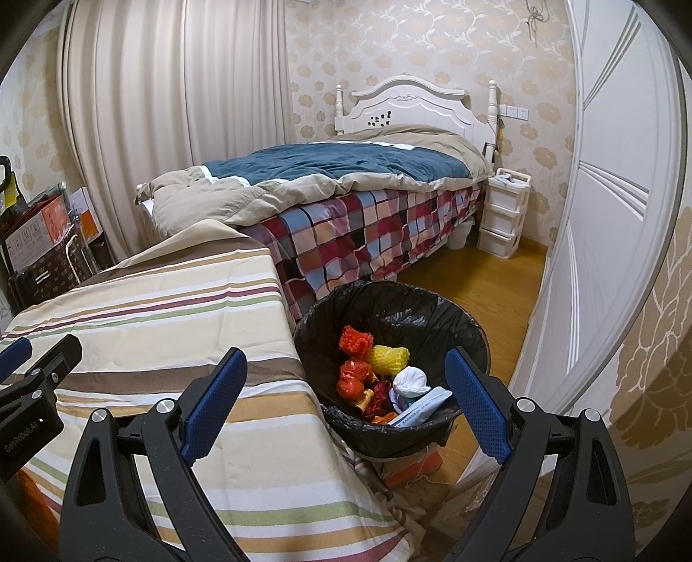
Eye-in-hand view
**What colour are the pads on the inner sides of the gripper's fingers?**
Dark blue

**quick check: the surface at x=258, y=451 or the flat white packet near x=426, y=404 closer to cam?**
surface at x=258, y=451

**Looking at this photo, would you say the trash bin near x=392, y=303 is nearer to the camera than the surface at x=225, y=388?**
no

**Any idea how far the surface at x=439, y=123 is from the bed near x=346, y=190? (Unit: inches) No need to be exact.**
63

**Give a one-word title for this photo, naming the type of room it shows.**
Bedroom

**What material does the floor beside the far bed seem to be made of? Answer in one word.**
Wood

**distance from camera to the surface at x=439, y=123? (Unit: inches) No need to be exact.**
70

